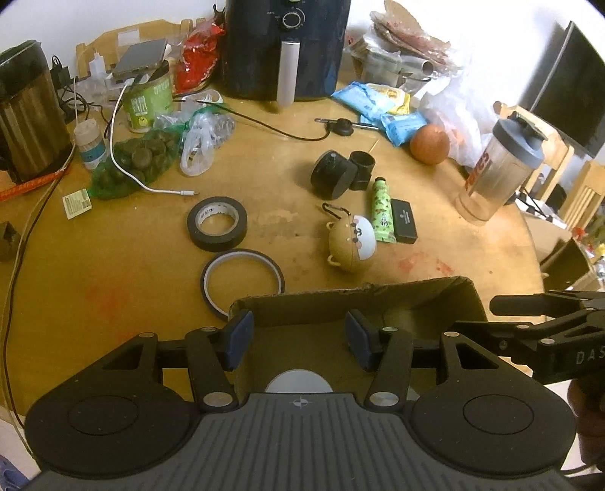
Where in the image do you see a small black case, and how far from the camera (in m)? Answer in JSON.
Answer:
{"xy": [404, 226], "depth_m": 0.336}

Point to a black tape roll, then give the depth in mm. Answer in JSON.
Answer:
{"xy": [216, 223], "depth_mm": 302}

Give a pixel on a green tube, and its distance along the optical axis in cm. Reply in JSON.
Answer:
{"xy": [382, 215], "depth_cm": 33.2}

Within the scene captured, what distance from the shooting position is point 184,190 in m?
0.315

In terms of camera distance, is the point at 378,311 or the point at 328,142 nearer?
the point at 378,311

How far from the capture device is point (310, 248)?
12.04 inches

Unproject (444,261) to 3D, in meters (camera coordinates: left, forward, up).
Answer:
(-0.185, 0.333, -0.008)

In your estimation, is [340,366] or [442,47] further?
[442,47]

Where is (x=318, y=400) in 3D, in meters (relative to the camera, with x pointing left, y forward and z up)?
(-0.004, 0.061, -0.035)

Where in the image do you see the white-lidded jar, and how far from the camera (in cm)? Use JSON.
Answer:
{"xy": [299, 382], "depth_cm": 22.5}

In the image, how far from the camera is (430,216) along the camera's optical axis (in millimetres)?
368

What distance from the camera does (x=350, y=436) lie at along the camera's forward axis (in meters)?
0.049

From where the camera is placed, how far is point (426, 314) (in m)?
0.268

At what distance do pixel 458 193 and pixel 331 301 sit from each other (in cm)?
32.6

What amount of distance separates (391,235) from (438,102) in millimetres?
334

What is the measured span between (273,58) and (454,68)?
0.329m

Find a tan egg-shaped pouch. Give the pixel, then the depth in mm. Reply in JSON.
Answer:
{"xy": [352, 244], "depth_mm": 275}

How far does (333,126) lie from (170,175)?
0.267m

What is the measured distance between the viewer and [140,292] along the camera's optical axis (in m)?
0.243

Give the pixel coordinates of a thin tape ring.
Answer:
(242,280)

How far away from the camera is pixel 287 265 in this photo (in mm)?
291

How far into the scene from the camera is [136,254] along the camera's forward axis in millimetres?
262
